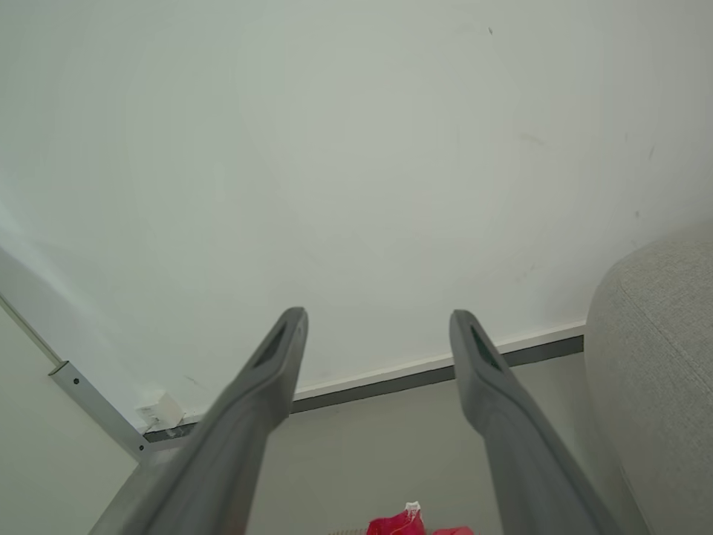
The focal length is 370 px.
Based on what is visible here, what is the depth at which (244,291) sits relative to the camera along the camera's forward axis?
0.781m

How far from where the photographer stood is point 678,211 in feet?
1.791

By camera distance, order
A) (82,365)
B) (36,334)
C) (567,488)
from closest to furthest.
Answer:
(567,488) → (36,334) → (82,365)

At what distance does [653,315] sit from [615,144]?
348mm

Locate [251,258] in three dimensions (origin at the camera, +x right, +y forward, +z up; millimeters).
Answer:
(-207, 742, 16)

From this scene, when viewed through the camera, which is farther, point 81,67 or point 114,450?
point 114,450

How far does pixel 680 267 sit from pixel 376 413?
0.642 meters

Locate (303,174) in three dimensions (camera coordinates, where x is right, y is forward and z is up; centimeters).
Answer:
(-9.0, 64.6, 15.8)

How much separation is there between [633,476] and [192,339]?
0.861 meters

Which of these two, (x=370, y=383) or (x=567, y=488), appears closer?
(x=567, y=488)

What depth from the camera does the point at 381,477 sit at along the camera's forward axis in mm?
646

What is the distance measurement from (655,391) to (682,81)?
0.465 m

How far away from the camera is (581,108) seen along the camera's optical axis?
0.517m

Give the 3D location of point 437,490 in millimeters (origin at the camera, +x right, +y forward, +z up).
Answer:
(135, 573, -374)

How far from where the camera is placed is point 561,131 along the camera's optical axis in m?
0.536

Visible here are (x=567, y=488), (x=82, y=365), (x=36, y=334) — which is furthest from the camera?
(x=82, y=365)

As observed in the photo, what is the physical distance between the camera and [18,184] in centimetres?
76.7

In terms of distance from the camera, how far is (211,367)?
905 millimetres

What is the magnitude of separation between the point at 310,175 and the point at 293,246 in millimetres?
140

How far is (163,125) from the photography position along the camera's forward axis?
0.656 meters

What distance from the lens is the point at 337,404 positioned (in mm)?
880

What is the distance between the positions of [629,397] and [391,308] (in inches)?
18.42

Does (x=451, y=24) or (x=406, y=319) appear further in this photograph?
(x=406, y=319)
